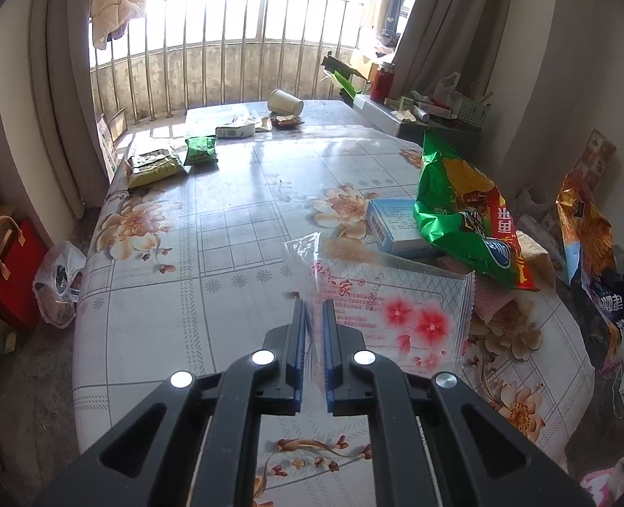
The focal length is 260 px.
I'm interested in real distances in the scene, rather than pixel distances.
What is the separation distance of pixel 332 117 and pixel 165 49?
1.61 m

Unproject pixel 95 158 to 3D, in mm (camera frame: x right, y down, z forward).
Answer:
(-891, -376, 759)

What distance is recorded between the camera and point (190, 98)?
1.61 m

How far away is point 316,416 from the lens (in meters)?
0.17

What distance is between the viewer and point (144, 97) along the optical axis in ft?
4.72

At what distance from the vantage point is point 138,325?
0.19m

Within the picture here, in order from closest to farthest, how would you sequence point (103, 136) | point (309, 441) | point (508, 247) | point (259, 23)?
point (309, 441) → point (508, 247) → point (103, 136) → point (259, 23)

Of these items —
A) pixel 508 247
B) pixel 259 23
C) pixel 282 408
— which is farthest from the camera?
pixel 259 23

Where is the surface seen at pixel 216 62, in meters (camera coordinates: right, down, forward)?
(-0.705, -1.384, 1.464)

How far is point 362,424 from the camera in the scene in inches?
6.58

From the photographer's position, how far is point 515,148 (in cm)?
97.0

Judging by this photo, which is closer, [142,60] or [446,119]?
[446,119]

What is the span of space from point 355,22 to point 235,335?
2.26 metres

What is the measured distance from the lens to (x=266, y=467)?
0.14m

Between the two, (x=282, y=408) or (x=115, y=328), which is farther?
(x=115, y=328)

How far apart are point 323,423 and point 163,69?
7.110 ft

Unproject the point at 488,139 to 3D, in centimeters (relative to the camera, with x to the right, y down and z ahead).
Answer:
(92.9, -58.8, 106.5)

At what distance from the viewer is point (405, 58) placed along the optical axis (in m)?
0.92

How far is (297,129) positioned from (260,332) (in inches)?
20.74

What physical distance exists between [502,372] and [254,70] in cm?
215.4

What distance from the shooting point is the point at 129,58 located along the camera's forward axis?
3.764 feet

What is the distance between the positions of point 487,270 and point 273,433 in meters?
0.23

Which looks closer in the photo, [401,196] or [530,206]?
[401,196]
